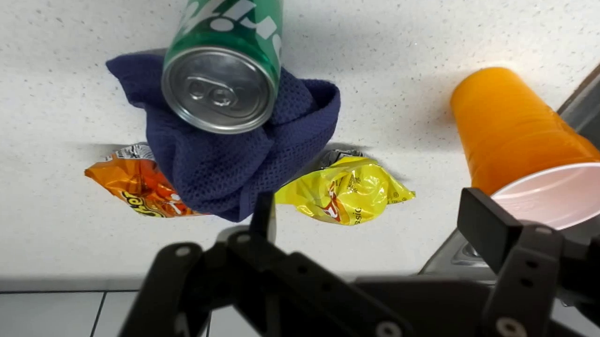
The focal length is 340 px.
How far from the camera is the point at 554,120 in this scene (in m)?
0.24

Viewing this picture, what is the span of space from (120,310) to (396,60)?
655mm

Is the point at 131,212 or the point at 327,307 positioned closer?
the point at 327,307

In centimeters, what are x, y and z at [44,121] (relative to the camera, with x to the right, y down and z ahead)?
(-23.5, -4.3, 31.4)

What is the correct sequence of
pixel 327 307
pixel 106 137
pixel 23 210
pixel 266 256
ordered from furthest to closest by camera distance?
pixel 23 210 → pixel 106 137 → pixel 266 256 → pixel 327 307

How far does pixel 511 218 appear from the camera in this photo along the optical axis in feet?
0.42

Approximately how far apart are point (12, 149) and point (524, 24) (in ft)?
1.55

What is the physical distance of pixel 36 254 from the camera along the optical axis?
529 millimetres

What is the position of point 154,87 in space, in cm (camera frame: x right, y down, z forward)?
(-10.7, -5.9, 24.9)

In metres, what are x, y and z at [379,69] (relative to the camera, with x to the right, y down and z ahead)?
(0.065, -0.082, 0.287)

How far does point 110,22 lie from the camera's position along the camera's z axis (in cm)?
24.3

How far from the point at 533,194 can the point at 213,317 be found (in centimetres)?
57.6

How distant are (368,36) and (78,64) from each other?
0.23 metres

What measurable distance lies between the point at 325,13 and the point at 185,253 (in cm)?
20.2

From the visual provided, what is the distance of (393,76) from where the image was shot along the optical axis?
293mm

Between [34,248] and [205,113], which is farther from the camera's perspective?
[34,248]

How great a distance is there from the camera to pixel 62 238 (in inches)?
19.36

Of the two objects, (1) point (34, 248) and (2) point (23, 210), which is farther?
(1) point (34, 248)

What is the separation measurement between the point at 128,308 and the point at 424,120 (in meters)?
0.62

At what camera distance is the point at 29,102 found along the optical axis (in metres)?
0.30

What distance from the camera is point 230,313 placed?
0.65 metres

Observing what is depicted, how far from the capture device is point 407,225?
0.50m

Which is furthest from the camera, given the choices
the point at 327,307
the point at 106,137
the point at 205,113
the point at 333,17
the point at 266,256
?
the point at 106,137
